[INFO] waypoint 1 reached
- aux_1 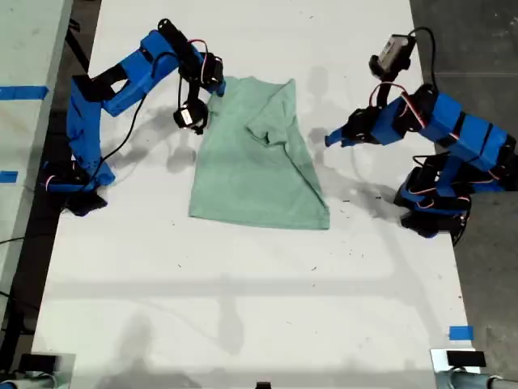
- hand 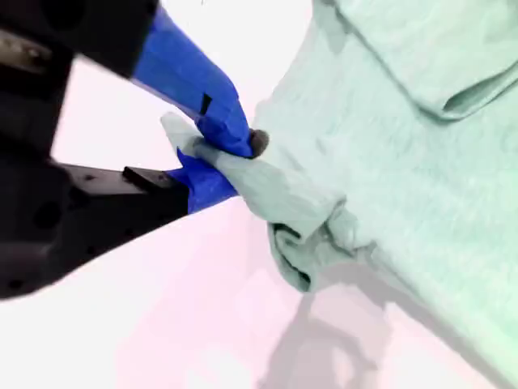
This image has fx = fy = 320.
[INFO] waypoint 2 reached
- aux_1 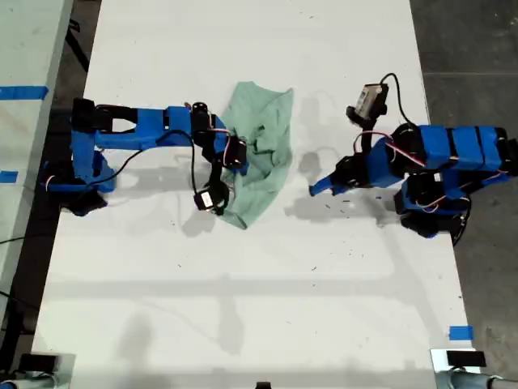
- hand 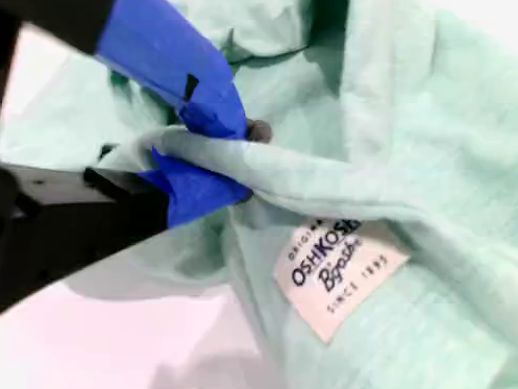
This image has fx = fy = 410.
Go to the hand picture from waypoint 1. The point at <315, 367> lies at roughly 119mm from the camera.
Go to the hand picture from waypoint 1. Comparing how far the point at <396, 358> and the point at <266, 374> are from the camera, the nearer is the point at <396, 358>.
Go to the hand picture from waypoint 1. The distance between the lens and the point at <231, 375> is 145mm.
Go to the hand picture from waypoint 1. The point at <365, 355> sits 109mm from the camera.
